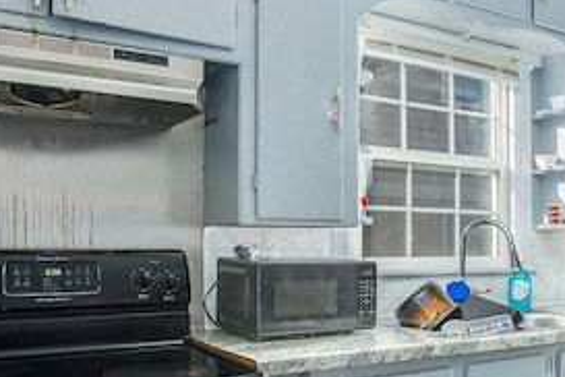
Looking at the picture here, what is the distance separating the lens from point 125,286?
83.5 inches

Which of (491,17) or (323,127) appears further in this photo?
(491,17)

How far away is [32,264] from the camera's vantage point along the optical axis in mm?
2039

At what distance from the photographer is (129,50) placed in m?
2.09

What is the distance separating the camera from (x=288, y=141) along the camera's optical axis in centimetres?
229

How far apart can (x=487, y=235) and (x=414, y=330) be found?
3.30 ft

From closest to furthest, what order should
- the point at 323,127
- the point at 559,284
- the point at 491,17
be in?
the point at 323,127 → the point at 491,17 → the point at 559,284

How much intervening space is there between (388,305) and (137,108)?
1.23 meters

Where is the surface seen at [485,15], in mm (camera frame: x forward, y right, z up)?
(2746, 823, 699)

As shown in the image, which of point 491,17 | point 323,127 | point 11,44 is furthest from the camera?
point 491,17

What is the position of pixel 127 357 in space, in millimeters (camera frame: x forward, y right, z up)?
(1968, -413, -468)

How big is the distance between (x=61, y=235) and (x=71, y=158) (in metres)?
0.24

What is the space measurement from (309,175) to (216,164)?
0.31m

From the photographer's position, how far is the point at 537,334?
2192 millimetres

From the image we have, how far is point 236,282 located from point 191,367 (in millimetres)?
456

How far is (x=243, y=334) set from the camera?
217 cm

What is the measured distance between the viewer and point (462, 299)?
96.0 inches

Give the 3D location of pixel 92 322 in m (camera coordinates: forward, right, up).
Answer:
(2.06, -0.52, -0.39)

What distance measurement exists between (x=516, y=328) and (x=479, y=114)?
45.8 inches

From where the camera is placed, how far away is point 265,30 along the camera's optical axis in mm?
2288

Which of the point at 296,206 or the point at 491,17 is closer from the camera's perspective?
the point at 296,206

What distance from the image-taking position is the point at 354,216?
2.38 meters

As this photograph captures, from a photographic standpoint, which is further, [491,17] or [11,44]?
[491,17]
